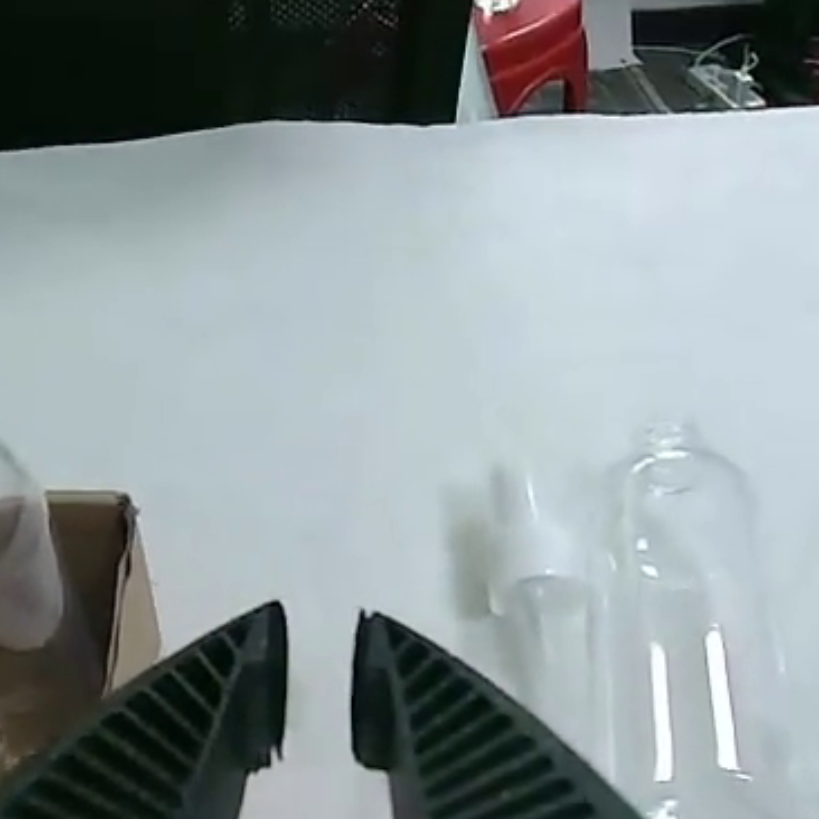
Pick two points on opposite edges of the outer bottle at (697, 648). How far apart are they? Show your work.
True size ≈ 4.4 cm
Endpoints: (597, 652), (776, 645)
Size in pixels = √((776 - 597)² + (652 - 645)²) = 179 px
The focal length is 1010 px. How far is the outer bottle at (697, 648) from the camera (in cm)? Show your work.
Distance = focal length · true size / size in pixels = 1010 · 4.4 / 179 = 24.8 cm
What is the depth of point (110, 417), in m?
0.30
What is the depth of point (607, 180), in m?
0.39
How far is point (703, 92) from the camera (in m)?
1.94
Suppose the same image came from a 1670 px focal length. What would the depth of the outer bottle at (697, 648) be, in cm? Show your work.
Distance = focal length · true size / size in pixels = 1670 · 4.4 / 179 = 41.1 cm
